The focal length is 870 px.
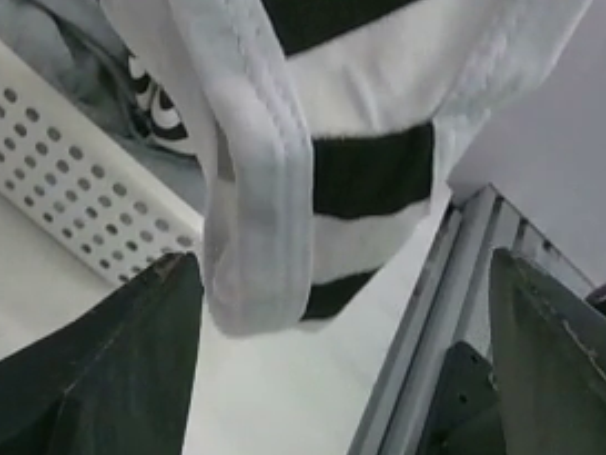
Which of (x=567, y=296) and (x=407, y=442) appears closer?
(x=567, y=296)

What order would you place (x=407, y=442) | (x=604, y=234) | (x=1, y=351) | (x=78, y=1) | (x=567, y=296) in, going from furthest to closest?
(x=604, y=234)
(x=407, y=442)
(x=78, y=1)
(x=1, y=351)
(x=567, y=296)

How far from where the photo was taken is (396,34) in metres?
0.13

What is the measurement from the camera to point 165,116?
41.0 cm

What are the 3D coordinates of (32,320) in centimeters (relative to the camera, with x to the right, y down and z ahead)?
(-11.8, 4.0, 38.8)

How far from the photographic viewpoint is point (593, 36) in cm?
65.0

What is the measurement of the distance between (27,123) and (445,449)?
28.2 centimetres

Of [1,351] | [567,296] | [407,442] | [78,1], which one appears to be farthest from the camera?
[407,442]

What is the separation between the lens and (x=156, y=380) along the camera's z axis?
0.387ft

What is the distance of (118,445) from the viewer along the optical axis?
0.10 metres

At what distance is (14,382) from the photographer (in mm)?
92

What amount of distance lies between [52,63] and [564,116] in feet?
1.46

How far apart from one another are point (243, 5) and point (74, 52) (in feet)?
0.97

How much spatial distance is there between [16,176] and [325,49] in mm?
286

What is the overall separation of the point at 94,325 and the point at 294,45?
0.171 feet

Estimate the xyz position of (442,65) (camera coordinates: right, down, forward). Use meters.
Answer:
(0.021, -0.025, 0.130)

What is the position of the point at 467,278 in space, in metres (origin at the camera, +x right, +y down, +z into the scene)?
(0.121, 0.037, 0.641)

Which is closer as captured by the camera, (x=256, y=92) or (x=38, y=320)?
(x=256, y=92)

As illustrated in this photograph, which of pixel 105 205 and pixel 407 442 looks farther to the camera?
pixel 407 442

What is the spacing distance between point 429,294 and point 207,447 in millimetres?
245

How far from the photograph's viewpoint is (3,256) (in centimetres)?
39.6

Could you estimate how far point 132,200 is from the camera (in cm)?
36.8

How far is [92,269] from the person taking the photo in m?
0.42
